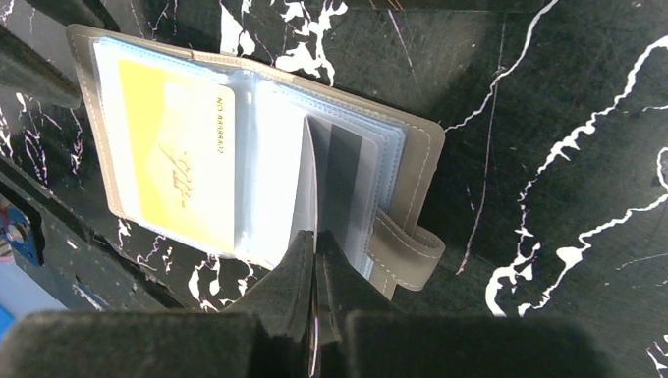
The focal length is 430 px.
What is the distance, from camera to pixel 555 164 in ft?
0.419

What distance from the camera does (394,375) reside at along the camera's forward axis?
32 millimetres

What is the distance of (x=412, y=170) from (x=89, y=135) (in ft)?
0.654

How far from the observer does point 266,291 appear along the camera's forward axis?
0.091 m

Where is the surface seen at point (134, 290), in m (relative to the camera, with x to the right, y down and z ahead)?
(-0.152, 0.077, 0.319)

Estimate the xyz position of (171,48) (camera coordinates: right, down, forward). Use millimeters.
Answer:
(-64, -55, 164)

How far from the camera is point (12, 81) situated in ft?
0.505

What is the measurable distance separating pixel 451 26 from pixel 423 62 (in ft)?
0.044

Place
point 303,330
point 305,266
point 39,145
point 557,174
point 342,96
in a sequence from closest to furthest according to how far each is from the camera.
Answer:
1. point 303,330
2. point 305,266
3. point 557,174
4. point 342,96
5. point 39,145

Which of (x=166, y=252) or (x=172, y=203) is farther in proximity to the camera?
(x=166, y=252)

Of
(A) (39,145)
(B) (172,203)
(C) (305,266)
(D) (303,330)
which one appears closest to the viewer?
(D) (303,330)

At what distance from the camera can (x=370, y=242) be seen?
161 millimetres

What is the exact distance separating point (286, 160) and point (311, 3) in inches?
2.27

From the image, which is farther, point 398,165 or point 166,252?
point 166,252

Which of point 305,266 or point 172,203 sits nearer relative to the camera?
point 305,266

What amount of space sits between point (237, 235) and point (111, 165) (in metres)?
0.070

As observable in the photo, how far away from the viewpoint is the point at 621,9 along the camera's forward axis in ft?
0.341

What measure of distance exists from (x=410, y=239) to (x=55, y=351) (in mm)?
132

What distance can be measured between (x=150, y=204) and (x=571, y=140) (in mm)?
178

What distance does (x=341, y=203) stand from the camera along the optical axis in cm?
16.1

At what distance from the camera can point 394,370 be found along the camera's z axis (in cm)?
3.2

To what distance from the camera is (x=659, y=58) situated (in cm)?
10.5

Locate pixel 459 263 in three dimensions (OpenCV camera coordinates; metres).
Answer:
(0.046, 0.028, 0.160)
